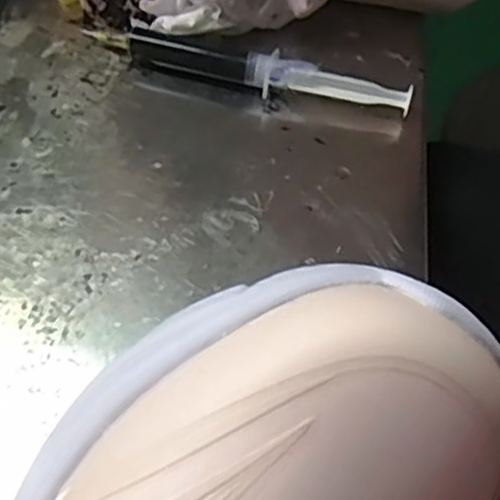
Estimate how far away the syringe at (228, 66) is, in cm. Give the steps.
Endpoints: (85, 34), (413, 91)
Real size ≈ 17.6 cm
Size in pixels = sqrt((413 - 85)^2 + (91 - 34)^2) = 333 px
Focal length ≈ 690 px
Distance from the camera = focal length * real size / size in pixels = 690 * 17.6 / 333 = 36.5 cm
